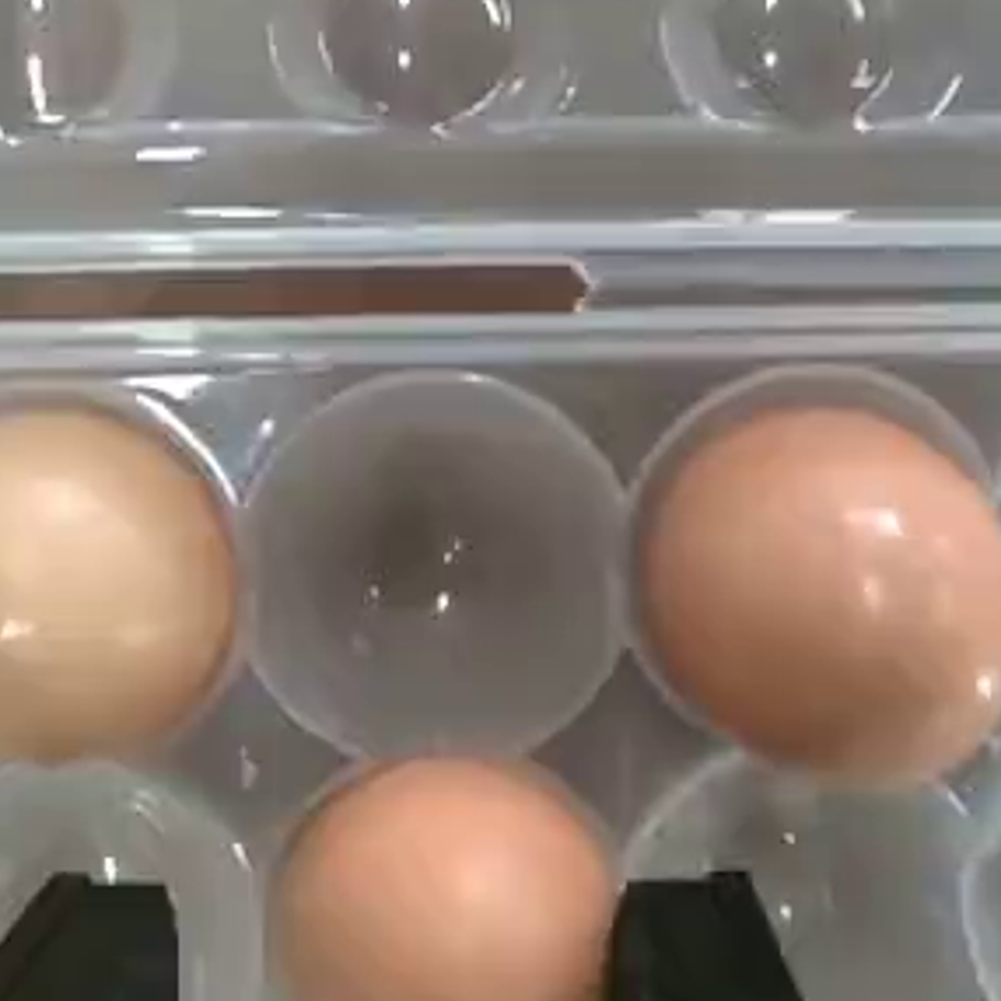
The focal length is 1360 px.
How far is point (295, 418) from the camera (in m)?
0.16
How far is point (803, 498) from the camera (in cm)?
15.4
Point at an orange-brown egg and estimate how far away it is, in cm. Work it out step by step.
Pixel: (827, 568)
Opposite edges: (778, 761), (890, 425)
Size in the image = √((890 - 778)² + (761 - 425)²) = 354 px
Actual size ≈ 4.1 cm
Depth = focal length · actual size / size in the image = 1360 · 4.1 / 354 = 15.8 cm
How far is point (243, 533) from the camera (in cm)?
16.5
